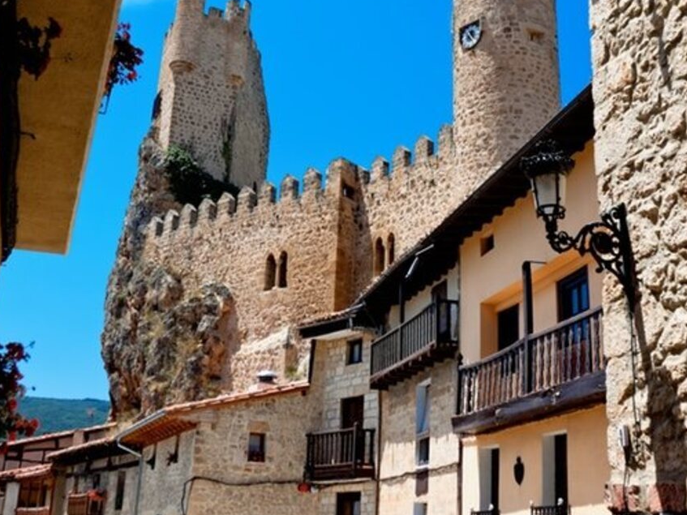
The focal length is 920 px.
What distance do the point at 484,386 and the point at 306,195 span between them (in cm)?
2392

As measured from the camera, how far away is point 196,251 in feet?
135

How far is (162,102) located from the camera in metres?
47.3

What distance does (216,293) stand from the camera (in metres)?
38.9

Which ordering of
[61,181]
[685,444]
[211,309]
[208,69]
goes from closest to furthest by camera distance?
1. [685,444]
2. [61,181]
3. [211,309]
4. [208,69]

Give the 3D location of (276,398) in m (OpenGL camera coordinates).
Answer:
(-1.68, -3.54, -23.09)

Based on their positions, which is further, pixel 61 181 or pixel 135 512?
pixel 135 512

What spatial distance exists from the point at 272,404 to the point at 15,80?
1821cm

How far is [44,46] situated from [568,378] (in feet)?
26.6

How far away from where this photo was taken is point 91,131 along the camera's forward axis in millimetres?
6987

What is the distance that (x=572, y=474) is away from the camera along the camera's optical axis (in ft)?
37.9

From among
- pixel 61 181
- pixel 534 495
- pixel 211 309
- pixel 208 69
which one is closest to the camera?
pixel 61 181

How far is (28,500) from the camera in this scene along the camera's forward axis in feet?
116

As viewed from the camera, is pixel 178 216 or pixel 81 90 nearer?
pixel 81 90

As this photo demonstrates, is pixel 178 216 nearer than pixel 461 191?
No

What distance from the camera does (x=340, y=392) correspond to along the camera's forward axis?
75.5 ft

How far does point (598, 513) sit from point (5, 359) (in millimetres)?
7701

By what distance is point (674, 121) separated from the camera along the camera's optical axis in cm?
501

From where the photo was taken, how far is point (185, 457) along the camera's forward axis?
862 inches

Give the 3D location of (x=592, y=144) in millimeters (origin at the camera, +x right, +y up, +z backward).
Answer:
(3212, 1454, -11726)

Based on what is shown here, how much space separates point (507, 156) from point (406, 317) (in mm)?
9202

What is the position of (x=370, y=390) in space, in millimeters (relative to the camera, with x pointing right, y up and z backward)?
(644, -3189, -22022)

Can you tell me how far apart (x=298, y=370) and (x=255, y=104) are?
2225cm
